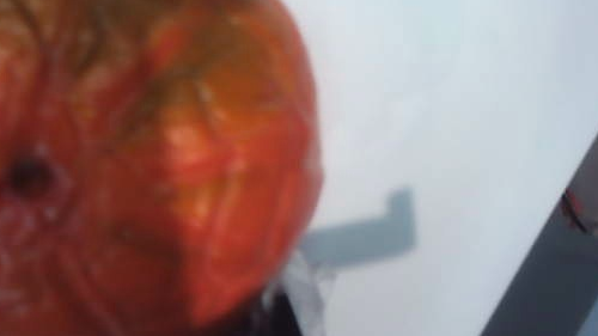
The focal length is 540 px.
How far is the fingertip position from the wrinkled orange-red fruit @ x=124, y=170, in centimeters? Leave out the unit. 3.9
